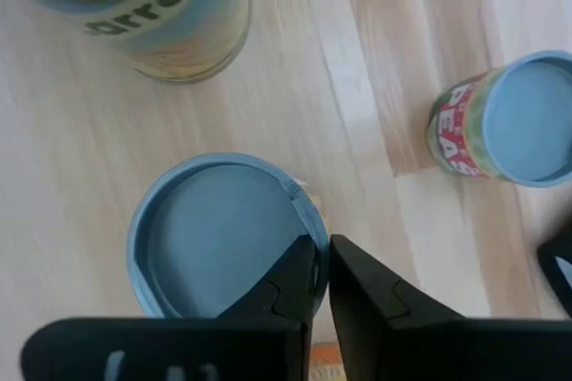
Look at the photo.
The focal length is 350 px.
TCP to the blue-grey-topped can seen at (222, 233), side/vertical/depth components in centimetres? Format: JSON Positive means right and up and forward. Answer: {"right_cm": -3.4, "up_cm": 0.0, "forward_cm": 1.2}
